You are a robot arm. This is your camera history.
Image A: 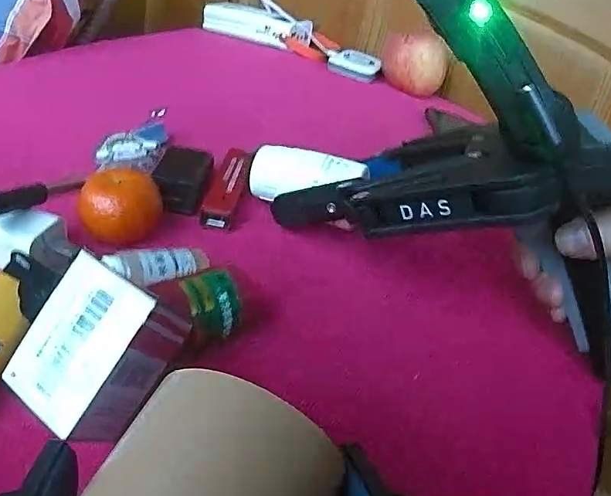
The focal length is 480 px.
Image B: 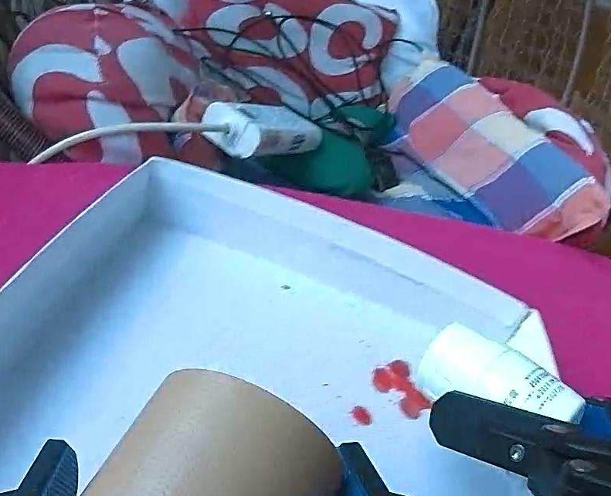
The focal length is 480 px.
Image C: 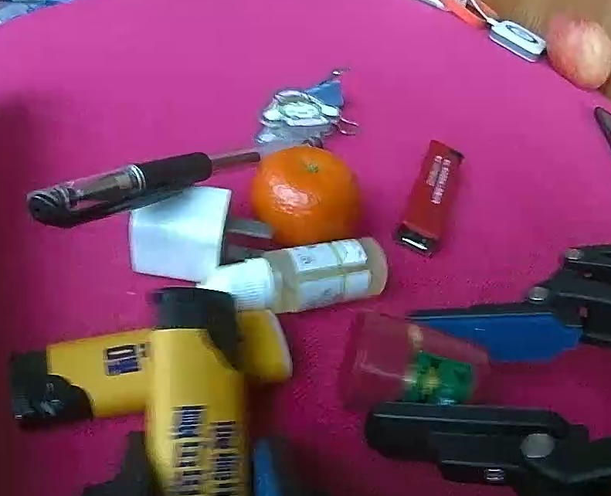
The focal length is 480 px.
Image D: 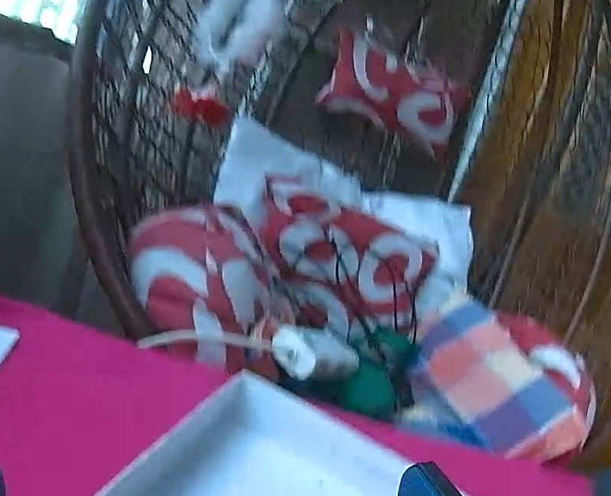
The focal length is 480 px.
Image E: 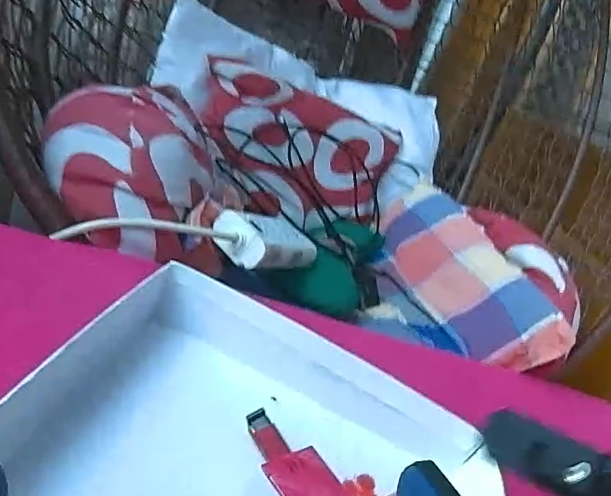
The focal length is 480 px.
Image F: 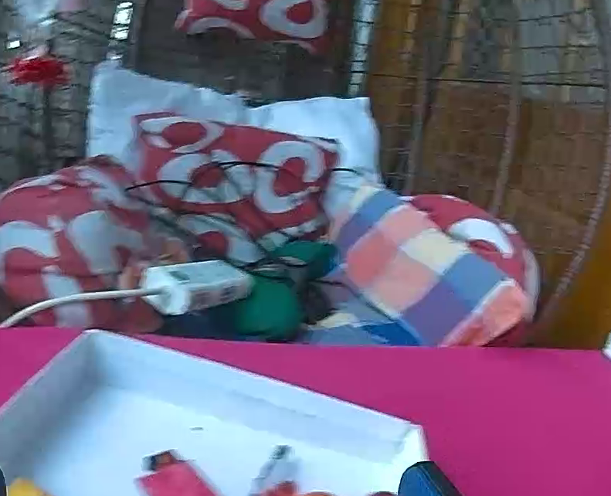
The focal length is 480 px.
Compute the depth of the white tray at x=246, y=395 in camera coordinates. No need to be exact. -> 322 millimetres
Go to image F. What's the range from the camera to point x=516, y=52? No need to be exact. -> 788 millimetres
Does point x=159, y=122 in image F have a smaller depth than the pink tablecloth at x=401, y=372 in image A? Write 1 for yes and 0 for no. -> 0
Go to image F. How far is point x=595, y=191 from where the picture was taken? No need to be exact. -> 639 millimetres
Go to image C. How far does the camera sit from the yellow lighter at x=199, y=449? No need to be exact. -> 99 millimetres
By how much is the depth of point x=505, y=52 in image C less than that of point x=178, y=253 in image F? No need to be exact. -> 162 millimetres
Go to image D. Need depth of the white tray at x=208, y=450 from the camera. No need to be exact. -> 314 millimetres
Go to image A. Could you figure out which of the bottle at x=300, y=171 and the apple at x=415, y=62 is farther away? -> the apple
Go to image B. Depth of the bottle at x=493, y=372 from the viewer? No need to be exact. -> 149 millimetres
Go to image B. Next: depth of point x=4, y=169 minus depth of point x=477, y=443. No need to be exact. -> 145 millimetres
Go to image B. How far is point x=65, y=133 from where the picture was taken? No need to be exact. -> 312 millimetres
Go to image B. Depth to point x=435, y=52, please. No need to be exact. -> 828 millimetres
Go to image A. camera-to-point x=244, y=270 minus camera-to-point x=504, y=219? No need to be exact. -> 59 millimetres
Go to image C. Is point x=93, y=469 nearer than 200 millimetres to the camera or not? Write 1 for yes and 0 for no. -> 1
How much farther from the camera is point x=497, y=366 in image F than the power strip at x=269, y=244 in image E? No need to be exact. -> 100 millimetres
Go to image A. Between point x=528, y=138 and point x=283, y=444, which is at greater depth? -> point x=528, y=138
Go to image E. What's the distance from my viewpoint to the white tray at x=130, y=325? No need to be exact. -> 253 millimetres
